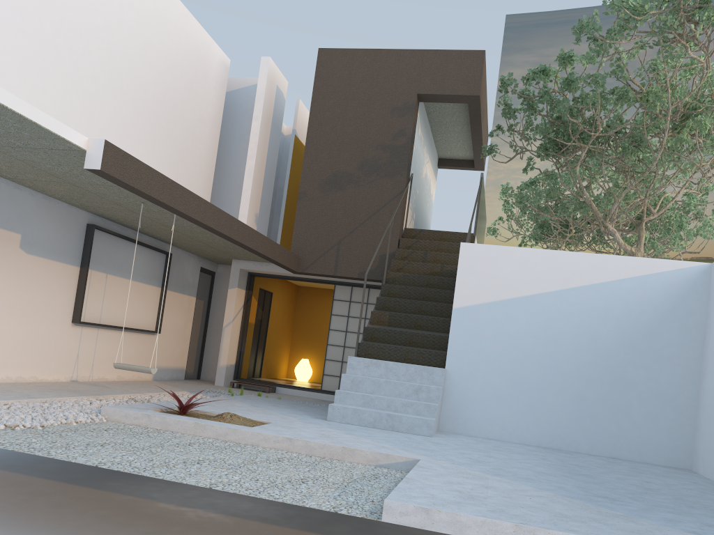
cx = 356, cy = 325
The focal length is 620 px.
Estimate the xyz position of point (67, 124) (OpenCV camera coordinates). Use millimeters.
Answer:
(-3451, -2400, 7334)

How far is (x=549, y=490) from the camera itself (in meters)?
4.18

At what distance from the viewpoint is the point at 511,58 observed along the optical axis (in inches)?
862

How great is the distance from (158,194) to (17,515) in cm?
305

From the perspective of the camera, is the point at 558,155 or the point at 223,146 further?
the point at 223,146

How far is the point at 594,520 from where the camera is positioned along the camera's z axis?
344 cm

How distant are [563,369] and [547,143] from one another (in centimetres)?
369

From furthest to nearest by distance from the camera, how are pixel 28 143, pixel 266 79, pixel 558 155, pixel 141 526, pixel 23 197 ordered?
pixel 266 79 → pixel 558 155 → pixel 23 197 → pixel 28 143 → pixel 141 526

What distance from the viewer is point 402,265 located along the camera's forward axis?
30.0 feet

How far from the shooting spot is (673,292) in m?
6.75

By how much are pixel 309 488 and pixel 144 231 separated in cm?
622

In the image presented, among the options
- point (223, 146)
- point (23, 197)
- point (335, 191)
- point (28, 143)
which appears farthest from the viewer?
point (223, 146)

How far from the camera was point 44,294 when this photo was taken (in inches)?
287

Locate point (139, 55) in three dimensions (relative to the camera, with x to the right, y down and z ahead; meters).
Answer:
(-3.01, -3.74, 8.51)

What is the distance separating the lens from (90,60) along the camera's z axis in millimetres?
7601

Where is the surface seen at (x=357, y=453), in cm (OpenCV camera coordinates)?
(0, 103, 496)

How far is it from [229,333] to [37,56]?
503 centimetres

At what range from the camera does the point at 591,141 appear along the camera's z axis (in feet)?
27.1

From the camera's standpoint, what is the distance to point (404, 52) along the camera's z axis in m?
9.89

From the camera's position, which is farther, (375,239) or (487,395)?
(375,239)

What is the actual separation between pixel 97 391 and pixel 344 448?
3.64 metres

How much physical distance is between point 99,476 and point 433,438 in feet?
11.0

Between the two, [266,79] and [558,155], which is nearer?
[558,155]
